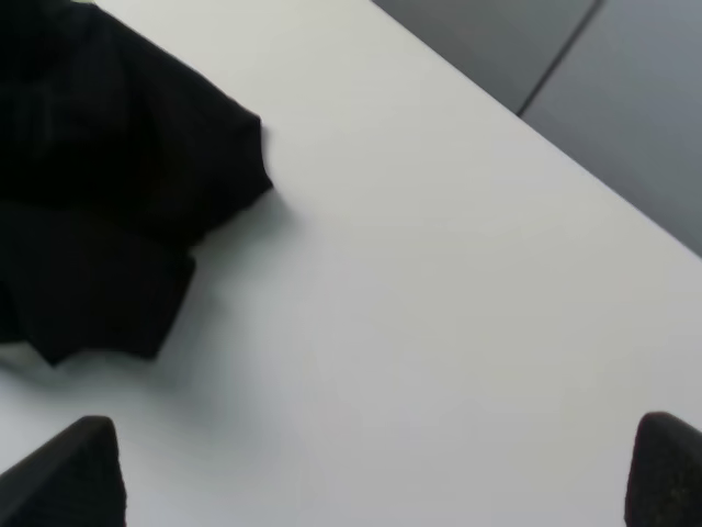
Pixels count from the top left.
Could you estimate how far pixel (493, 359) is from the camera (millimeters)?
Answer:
around 388 mm
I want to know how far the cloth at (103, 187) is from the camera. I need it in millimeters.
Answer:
around 350 mm
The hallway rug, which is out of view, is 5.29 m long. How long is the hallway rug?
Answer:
The hallway rug is 5.29 m long.
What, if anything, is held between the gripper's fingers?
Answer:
Nothing
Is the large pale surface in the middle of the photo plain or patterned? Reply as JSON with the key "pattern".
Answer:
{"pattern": "plain"}
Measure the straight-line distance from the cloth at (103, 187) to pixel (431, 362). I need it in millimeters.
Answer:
around 202 mm
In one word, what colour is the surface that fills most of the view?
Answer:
White
